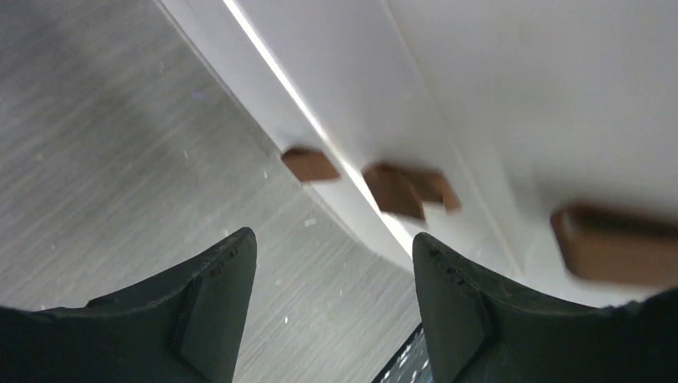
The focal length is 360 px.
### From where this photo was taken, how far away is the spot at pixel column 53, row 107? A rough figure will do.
~7 in

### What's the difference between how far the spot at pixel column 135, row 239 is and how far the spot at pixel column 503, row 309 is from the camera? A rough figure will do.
~5 in

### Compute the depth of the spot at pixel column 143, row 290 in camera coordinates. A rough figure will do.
~3 in

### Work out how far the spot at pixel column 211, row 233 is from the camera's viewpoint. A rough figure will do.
~9 in

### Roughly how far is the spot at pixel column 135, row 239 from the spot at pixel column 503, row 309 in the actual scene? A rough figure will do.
~8 in

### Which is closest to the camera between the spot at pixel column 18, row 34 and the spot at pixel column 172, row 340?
the spot at pixel column 172, row 340

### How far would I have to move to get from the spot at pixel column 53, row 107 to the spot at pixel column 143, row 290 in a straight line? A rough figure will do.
~6 in

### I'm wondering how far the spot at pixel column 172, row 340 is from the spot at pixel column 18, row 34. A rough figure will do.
~7 in

